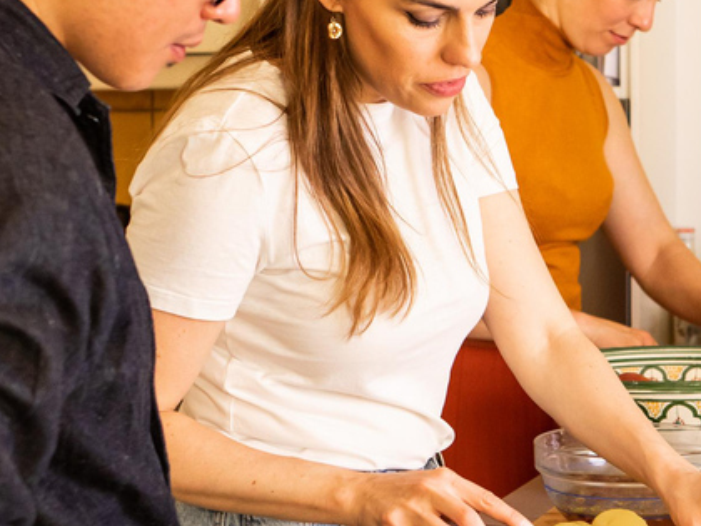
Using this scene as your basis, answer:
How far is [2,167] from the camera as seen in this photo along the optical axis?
623 millimetres

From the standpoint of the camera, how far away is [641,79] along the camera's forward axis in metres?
2.98

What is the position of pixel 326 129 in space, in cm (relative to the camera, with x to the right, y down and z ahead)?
(-2, -12, 119)

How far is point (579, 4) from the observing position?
215 centimetres

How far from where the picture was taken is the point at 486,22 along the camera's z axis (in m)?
1.21

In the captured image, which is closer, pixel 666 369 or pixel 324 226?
pixel 324 226

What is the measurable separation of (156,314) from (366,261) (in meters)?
0.19

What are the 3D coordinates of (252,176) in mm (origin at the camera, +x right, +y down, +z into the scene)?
(-80, -72, 1114)

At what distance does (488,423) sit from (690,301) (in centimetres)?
72

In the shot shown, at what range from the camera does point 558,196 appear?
7.10 feet

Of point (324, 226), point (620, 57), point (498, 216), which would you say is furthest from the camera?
point (620, 57)

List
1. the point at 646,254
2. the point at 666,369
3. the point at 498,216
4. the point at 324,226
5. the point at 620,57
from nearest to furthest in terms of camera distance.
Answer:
the point at 324,226
the point at 498,216
the point at 666,369
the point at 646,254
the point at 620,57

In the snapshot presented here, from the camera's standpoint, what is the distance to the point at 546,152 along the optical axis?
216 centimetres

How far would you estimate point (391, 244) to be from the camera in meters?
1.17

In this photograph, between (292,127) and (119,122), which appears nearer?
(292,127)

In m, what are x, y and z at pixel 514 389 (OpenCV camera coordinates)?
(0.22, 0.17, 1.79)

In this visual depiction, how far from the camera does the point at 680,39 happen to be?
302 cm

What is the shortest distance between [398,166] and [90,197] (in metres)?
0.62

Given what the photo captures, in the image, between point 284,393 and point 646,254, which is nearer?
point 284,393

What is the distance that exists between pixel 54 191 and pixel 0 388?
0.10m

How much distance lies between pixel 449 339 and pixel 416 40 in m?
0.28

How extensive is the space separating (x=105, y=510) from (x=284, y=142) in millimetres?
475

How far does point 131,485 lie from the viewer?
756mm
